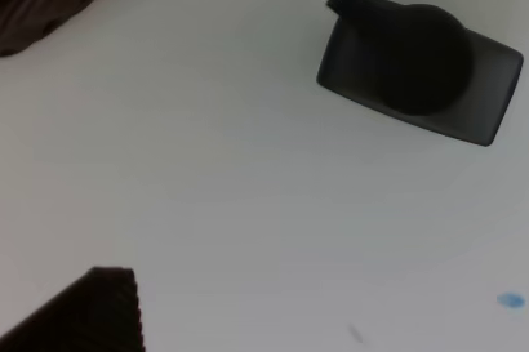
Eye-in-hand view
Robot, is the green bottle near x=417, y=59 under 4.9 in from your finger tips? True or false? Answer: true
